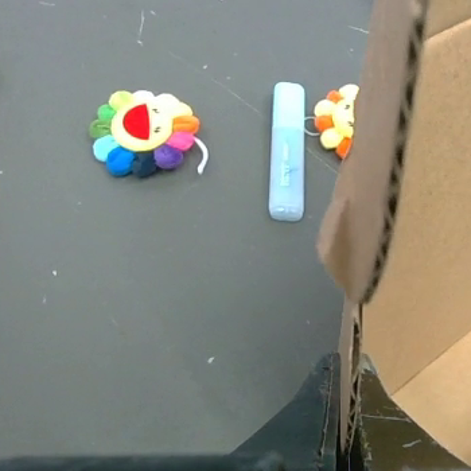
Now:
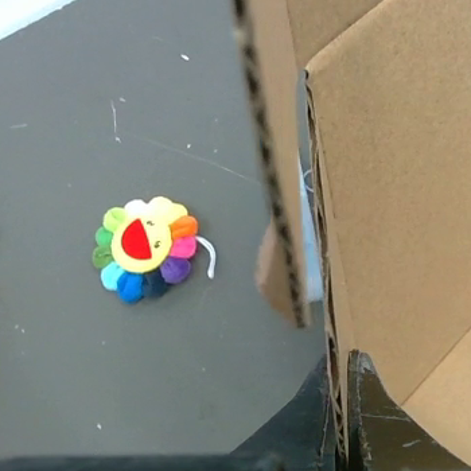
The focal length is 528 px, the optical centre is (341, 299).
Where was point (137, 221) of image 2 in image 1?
[143, 106]
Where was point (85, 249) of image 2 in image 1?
[84, 120]
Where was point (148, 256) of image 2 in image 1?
[146, 137]
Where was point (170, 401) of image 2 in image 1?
[131, 267]
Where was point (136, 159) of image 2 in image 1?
[153, 63]
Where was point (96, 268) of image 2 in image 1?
[90, 137]
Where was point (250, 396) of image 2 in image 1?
[210, 282]
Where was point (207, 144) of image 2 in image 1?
[223, 70]
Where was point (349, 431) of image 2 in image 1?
on the gripper
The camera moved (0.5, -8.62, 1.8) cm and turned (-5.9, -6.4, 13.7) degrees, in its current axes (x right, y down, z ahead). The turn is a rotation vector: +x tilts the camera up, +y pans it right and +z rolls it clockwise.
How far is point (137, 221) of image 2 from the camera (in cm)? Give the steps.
Match in image 1: (143, 106)
Lens distortion: small
With the camera's turn undone = (143, 106) rotated by (5.9, 6.4, -13.7) degrees = (155, 98)
Parallax in y = 98 - 221 = -123 px
Pixels from centre = 98 - 299 = -201 px
Depth = (focal length * move down - pixels from centre * move ahead) / parallax = (528 * (-8.62) - (-201) * 1.8) / (-123) = (-4551.36 - (-361.8)) / (-123) = -4189.56 / (-123) = 34.1 cm
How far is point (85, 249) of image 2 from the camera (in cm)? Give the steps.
Match in image 1: (84, 120)
Lens distortion: small
With the camera's turn undone = (84, 120) rotated by (5.9, 6.4, -13.7) degrees = (106, 128)
Parallax in y = 128 - 249 = -121 px
Pixels from centre = 128 - 299 = -171 px
Depth = (focal length * move down - pixels from centre * move ahead) / parallax = (528 * (-8.62) - (-171) * 1.8) / (-121) = (-4551.36 - (-307.8)) / (-121) = -4243.56 / (-121) = 35.1 cm
